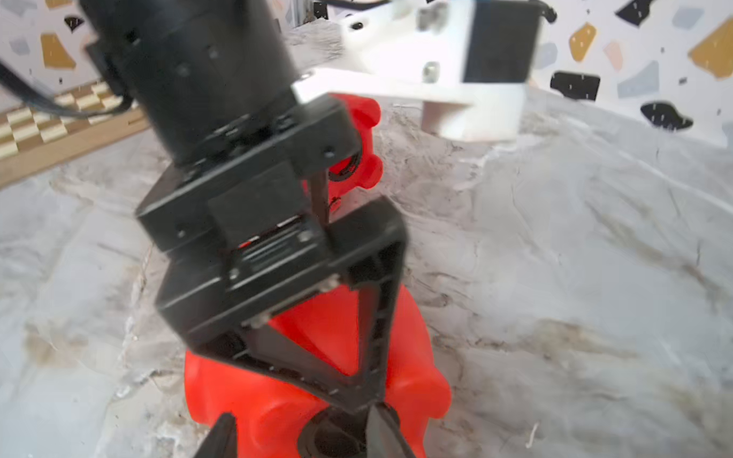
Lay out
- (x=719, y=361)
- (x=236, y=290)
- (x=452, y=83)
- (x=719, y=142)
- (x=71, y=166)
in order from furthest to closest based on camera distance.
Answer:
(x=719, y=142) > (x=71, y=166) > (x=719, y=361) > (x=452, y=83) > (x=236, y=290)

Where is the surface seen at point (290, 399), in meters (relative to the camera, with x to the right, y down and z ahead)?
(-0.028, 0.057, 0.126)

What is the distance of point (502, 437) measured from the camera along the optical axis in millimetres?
222

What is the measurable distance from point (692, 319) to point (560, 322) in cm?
8.8

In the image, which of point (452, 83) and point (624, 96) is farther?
point (624, 96)

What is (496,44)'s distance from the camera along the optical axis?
0.132 metres

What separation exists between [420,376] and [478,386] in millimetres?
116

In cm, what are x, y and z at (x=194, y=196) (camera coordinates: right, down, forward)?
(-4.6, -0.8, 8.8)

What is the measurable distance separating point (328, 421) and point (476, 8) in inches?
5.89

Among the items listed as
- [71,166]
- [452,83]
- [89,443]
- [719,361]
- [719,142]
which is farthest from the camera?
[719,142]

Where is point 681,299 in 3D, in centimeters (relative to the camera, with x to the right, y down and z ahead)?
(21.8, 4.7, 30.1)

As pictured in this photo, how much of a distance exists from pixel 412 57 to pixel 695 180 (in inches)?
15.41

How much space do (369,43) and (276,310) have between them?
3.76 inches

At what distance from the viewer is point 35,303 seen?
0.243m

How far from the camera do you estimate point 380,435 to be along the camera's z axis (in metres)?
0.086

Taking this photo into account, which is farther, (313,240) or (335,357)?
(335,357)

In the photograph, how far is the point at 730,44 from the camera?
1.413 feet

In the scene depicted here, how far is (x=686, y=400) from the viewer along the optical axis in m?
0.250

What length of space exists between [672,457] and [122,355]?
1.085ft

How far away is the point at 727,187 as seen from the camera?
396 millimetres

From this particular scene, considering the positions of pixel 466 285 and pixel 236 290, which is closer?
pixel 236 290

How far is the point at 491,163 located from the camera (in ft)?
1.320

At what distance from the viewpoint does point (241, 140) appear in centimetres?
10.6
